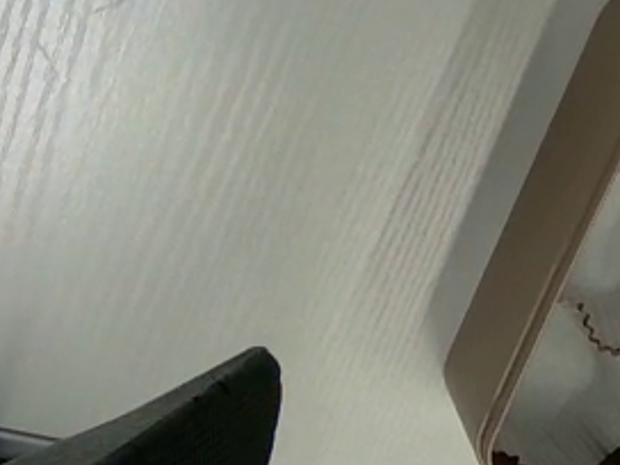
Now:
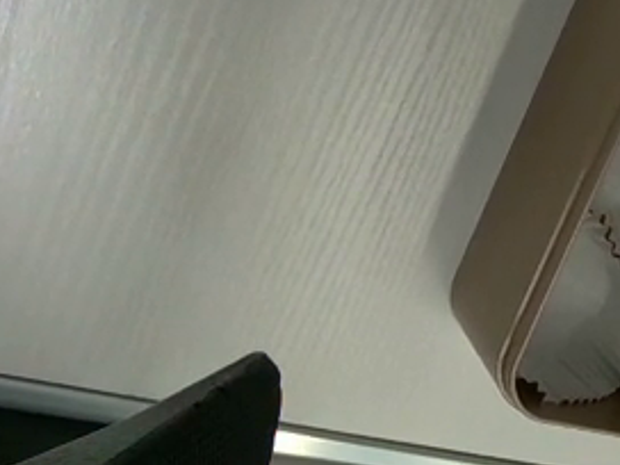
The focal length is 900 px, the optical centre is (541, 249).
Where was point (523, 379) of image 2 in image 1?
[503, 453]
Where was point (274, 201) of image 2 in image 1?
[281, 284]
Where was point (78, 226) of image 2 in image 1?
[107, 305]
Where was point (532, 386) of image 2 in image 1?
[512, 459]
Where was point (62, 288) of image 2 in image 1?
[91, 359]
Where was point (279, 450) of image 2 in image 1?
out of view
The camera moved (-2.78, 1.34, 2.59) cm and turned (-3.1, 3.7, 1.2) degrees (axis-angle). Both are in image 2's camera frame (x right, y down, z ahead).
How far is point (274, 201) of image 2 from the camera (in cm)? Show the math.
In image 1: (281, 284)
Lens distortion: small
Without the rotation = (281, 284) rotated by (3.1, -3.7, -1.2) degrees = (217, 242)
Parallax in x = 217 - 274 = -57 px
Pixels from centre = 217 - 541 = -324 px
Depth = (focal length * move right - pixels from centre * move ahead) / parallax = (900 * (-2.78) - (-324) * 2.59) / (-57) = (-2502 - (-839.16)) / (-57) = -1662.84 / (-57) = 29.2 cm
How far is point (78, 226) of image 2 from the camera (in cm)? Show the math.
In image 1: (107, 305)
Lens distortion: small
Without the rotation = (107, 305) rotated by (3.1, -3.7, -1.2) degrees = (35, 267)
Parallax in x = 35 - 78 = -43 px
Pixels from centre = 35 - 541 = -506 px
Depth = (focal length * move right - pixels from centre * move ahead) / parallax = (900 * (-2.78) - (-506) * 2.59) / (-43) = (-2502 - (-1310.54)) / (-43) = -1191.46 / (-43) = 27.7 cm
